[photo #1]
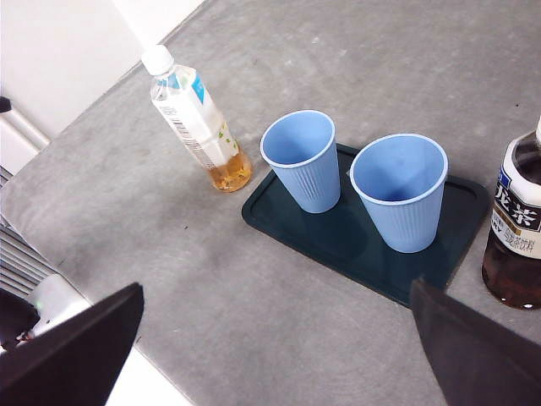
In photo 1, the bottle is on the left.
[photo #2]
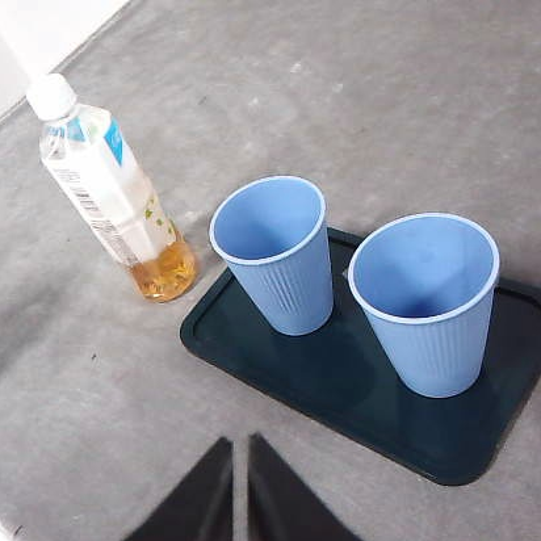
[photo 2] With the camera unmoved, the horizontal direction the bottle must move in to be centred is right.
